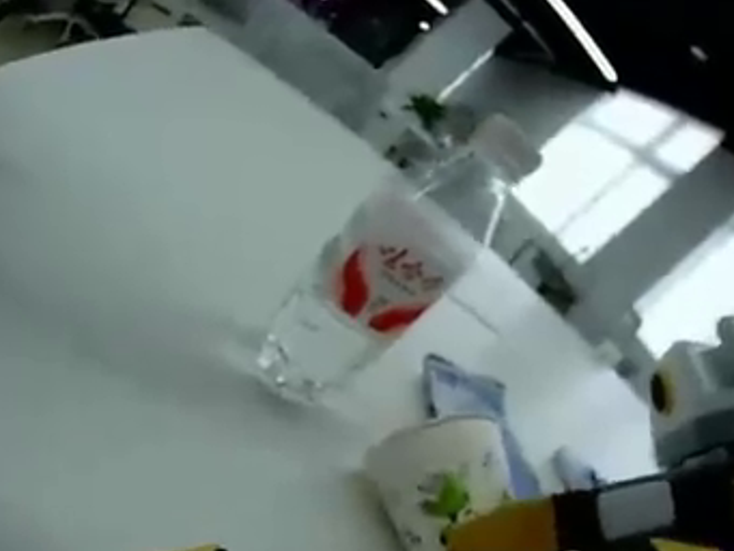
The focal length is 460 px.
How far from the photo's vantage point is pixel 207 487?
15.9 cm

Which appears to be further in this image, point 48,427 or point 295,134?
point 295,134

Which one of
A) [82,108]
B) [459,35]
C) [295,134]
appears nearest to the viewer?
[82,108]

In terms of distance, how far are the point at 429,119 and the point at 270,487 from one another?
3.73 meters

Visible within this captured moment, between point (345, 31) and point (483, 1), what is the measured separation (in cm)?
329.7

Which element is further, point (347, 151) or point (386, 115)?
point (386, 115)

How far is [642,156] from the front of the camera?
326.1 centimetres

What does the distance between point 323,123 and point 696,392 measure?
0.84 m

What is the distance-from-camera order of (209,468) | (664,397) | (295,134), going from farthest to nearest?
(295,134), (664,397), (209,468)

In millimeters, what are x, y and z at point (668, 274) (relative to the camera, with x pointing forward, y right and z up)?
(2599, 2005, 86)

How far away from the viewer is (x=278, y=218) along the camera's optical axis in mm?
399

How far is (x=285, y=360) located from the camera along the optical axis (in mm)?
224

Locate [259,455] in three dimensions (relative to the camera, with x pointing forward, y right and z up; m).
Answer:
(0.190, -0.050, -0.079)

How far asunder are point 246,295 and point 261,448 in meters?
0.11

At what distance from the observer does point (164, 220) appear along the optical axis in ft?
0.90

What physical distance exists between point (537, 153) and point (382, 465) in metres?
0.17

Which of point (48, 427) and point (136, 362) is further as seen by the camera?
point (136, 362)

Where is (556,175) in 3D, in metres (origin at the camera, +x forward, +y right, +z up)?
(3.909, 1.706, 0.979)

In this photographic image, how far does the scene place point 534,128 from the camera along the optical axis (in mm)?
4487

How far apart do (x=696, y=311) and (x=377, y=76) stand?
242.9 cm

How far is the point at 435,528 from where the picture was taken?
184 millimetres

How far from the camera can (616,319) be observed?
5.432ft

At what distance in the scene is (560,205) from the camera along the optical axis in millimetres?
3674
